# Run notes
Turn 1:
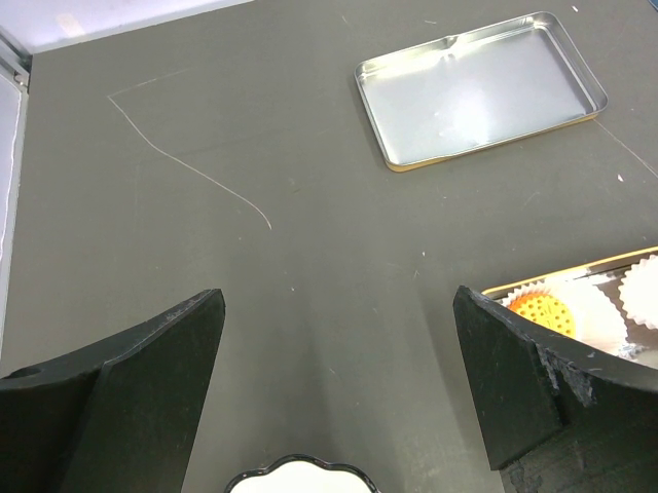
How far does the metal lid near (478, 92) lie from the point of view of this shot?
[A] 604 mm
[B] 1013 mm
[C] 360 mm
C
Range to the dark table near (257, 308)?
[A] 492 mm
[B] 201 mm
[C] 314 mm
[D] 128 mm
C
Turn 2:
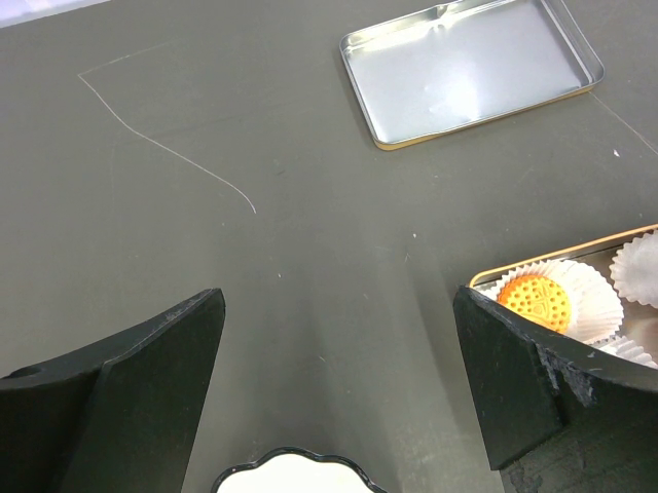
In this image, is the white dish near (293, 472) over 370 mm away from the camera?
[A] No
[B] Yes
A
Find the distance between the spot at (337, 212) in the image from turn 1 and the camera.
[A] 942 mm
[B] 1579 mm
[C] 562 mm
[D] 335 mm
D
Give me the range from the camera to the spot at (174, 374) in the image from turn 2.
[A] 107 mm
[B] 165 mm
A
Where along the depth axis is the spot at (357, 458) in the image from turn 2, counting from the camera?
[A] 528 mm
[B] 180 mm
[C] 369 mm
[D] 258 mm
D
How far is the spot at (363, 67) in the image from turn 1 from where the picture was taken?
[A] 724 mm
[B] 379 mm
B
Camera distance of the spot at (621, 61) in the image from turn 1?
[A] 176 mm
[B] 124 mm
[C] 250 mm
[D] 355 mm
D
